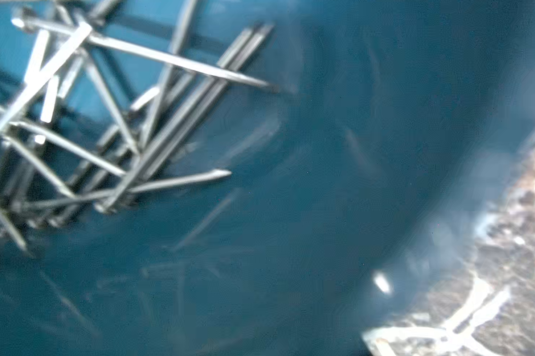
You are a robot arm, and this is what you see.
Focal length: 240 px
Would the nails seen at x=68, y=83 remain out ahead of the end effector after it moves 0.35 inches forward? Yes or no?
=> yes
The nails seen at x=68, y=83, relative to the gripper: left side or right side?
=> left
